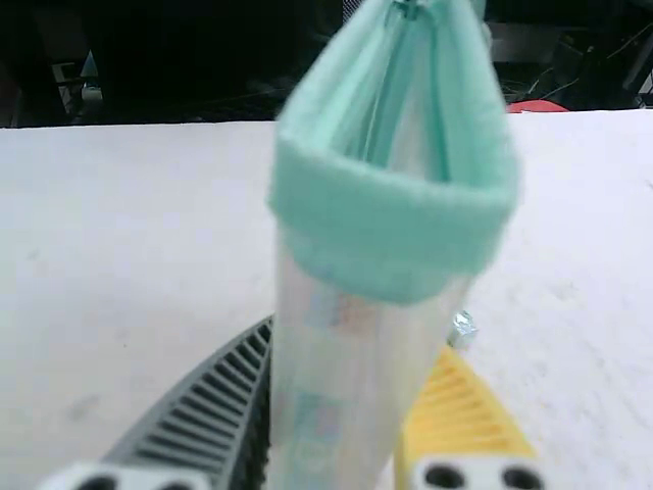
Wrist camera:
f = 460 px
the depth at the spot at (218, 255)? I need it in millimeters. ~303mm.
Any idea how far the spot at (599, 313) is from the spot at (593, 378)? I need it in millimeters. ~55mm.
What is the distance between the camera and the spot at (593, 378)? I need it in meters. ~0.275m.
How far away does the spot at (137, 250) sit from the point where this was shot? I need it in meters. ~0.296m.
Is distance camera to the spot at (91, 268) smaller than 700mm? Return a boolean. True
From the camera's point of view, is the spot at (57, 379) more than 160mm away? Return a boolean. True
